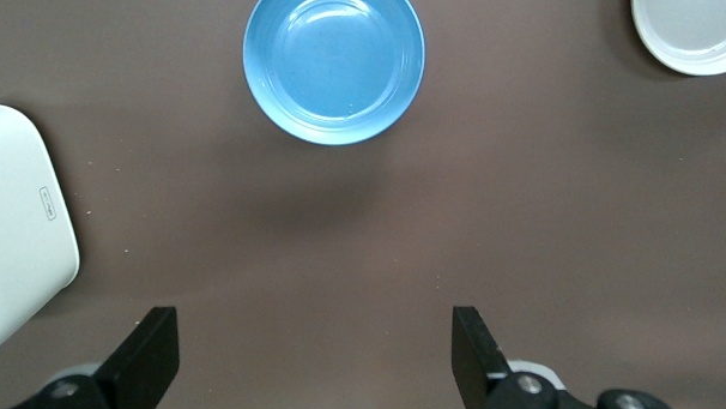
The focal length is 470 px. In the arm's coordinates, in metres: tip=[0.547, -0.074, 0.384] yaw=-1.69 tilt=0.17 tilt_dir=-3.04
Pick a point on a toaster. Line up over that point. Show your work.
Toaster: at (1, 230)
Where the gripper would land: (324, 108)
Error right in the picture ≈ -0.308 m
Error up in the picture ≈ -0.085 m
Picture right, in the arm's axes = (cos(yaw), sin(yaw)) = (cos(-1.69), sin(-1.69)) = (-0.119, -0.993)
Picture up, in the arm's axes = (-sin(yaw), cos(yaw)) = (0.993, -0.119)
Move = error right × picture right + error up × picture up = -0.308 × (-0.119, -0.993) + (-0.085) × (0.993, -0.119) = (-0.048, 0.316) m
Target = tip + move = (0.547, -0.074) + (-0.048, 0.316) = (0.499, 0.242) m
Distance to move = √((-0.048)² + 0.316²) = 0.320 m
Lined up already (within 0.02 m)? 0.320 ≥ 0.02, so no
